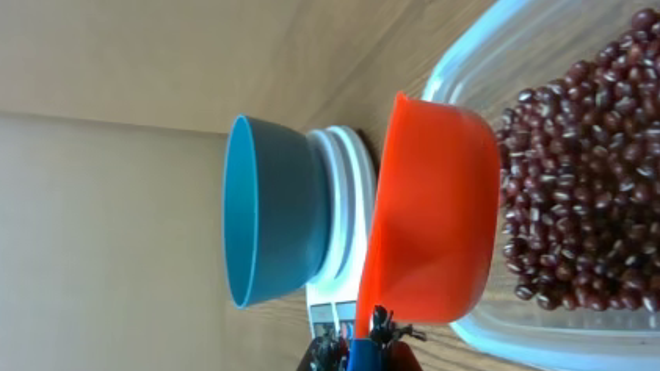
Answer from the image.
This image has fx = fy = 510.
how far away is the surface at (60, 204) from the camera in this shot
108 cm.
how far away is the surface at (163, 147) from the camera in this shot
117 cm.
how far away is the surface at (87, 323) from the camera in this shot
109 cm.
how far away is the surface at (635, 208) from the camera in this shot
16 cm.
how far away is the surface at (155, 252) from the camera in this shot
115 cm.
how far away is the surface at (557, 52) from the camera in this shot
18 cm.
